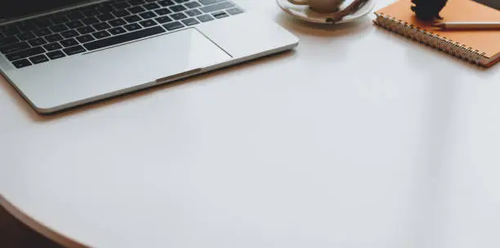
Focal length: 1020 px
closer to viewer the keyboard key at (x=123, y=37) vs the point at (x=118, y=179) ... the point at (x=118, y=179)
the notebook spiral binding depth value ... 114 centimetres
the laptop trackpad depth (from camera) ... 110 centimetres
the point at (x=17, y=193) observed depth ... 92 centimetres
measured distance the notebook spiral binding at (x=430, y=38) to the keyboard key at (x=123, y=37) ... 34 centimetres
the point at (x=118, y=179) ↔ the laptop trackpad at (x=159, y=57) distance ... 20 centimetres
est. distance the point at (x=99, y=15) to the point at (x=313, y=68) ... 26 centimetres
